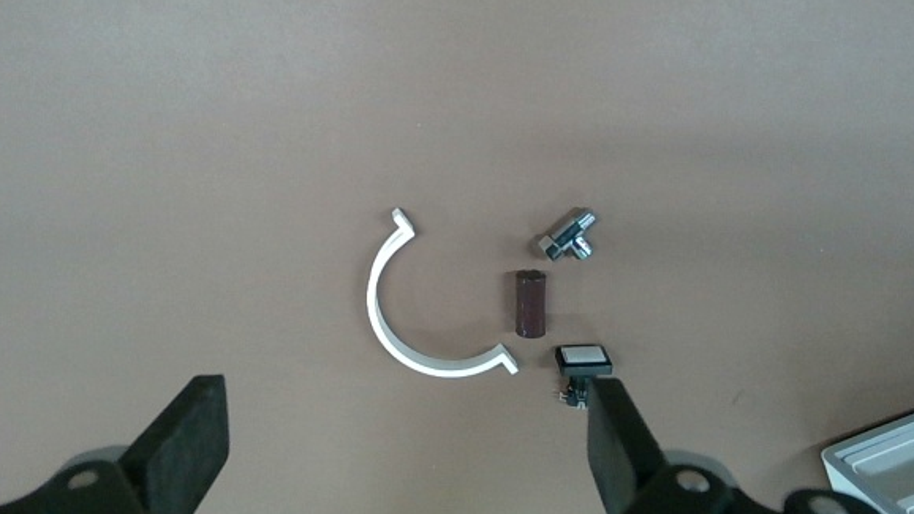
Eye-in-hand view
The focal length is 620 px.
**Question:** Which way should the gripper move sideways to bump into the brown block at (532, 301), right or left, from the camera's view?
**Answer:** Right.

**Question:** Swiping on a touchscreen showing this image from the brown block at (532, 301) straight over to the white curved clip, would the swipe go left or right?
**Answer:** Left.

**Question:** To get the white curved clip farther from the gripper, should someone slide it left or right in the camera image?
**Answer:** Left.

